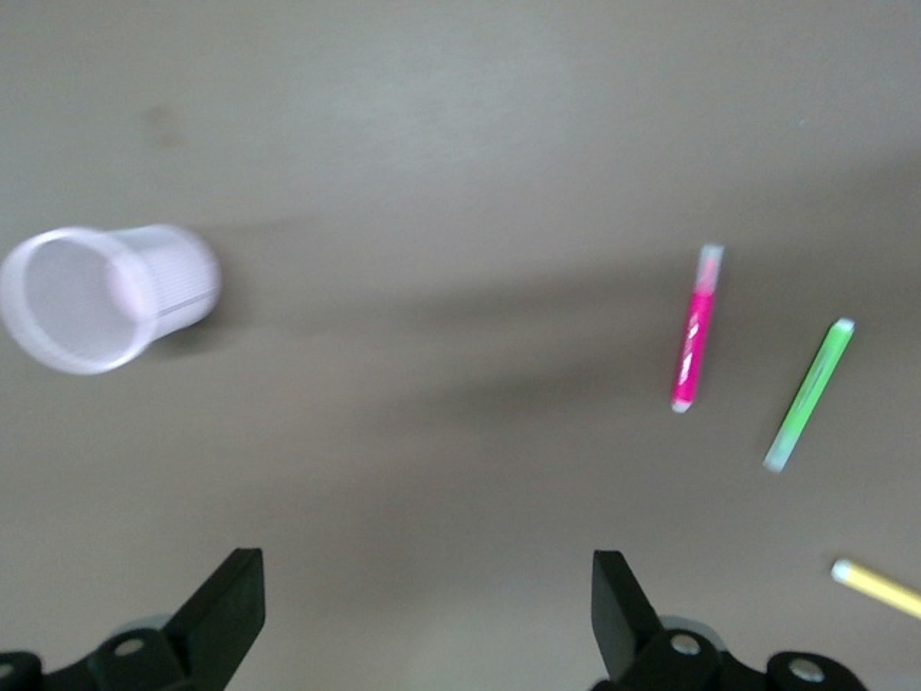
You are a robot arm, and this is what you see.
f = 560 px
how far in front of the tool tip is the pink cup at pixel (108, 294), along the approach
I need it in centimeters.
That'd be 26.8 cm.

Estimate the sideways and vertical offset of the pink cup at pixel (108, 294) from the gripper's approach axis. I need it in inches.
Go 10.4 in to the left and 3.3 in up.

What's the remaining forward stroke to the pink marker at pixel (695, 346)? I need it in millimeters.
Roughly 276 mm.

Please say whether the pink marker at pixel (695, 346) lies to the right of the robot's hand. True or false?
true

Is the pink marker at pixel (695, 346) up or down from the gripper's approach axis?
Shift up.

